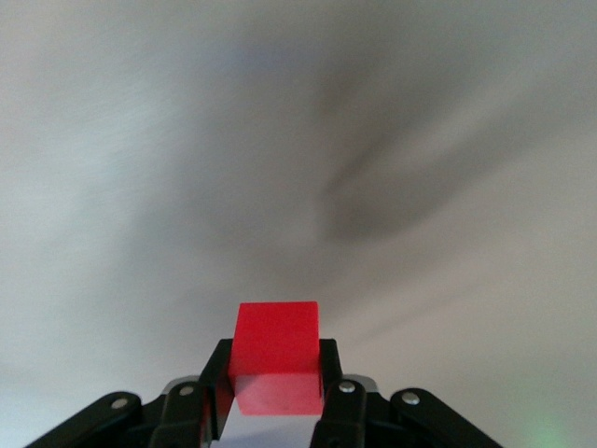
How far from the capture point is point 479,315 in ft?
0.807

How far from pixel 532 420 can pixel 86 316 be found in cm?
40.8

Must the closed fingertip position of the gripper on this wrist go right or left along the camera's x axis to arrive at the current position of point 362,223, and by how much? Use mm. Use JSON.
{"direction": "right", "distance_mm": 45}

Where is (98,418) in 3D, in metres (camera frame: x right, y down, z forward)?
(-0.057, 0.054, 0.100)

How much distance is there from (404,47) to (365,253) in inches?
4.47

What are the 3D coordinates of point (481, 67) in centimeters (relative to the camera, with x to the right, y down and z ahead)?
(7.3, -6.4, 14.4)

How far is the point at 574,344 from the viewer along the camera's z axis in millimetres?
260

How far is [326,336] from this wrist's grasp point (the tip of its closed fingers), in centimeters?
11.5

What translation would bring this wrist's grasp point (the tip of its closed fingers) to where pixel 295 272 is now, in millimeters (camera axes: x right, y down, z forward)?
(7, -30, 65)

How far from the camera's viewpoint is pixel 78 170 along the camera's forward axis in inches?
7.47

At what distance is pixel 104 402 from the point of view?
0.107 meters

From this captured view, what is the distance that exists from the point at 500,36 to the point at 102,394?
0.438 meters

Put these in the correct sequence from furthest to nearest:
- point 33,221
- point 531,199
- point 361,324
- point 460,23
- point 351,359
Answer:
point 351,359, point 361,324, point 33,221, point 531,199, point 460,23

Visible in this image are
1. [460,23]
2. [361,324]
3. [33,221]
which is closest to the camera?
[460,23]

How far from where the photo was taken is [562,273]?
215 millimetres

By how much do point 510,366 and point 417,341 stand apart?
8.4 cm

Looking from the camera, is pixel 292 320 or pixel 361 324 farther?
pixel 361 324

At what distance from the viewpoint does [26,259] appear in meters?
0.239

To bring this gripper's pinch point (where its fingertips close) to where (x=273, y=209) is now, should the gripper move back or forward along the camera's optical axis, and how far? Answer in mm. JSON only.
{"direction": "forward", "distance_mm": 34}

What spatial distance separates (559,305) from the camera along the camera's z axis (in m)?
0.234

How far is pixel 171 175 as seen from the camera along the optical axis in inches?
7.42

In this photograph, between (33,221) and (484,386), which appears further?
(484,386)

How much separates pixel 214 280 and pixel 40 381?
0.262m

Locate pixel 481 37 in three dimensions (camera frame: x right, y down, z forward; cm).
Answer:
(7.0, -7.2, 13.8)

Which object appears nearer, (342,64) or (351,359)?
(342,64)

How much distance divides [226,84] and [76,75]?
0.217 ft

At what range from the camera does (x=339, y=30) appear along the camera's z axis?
139 millimetres
